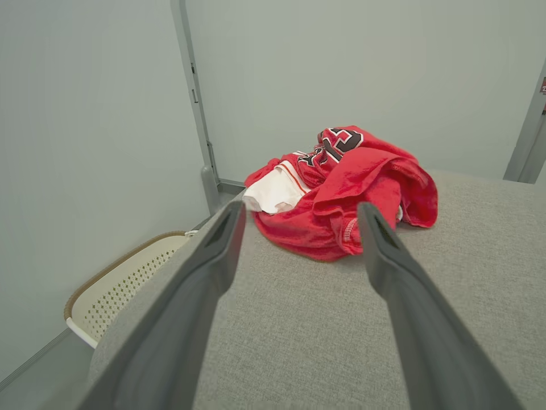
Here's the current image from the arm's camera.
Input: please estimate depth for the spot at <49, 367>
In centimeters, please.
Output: About 56.8 cm.
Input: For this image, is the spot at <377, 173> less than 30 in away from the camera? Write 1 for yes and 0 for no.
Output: 1
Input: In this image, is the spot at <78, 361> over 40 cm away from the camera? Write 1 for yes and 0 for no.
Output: 1
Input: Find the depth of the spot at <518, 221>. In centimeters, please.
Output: 32.5 cm from the camera.
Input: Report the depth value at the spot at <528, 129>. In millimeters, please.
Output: I'd say 597 mm.
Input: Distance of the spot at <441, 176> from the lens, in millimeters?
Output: Roughly 443 mm from the viewpoint.
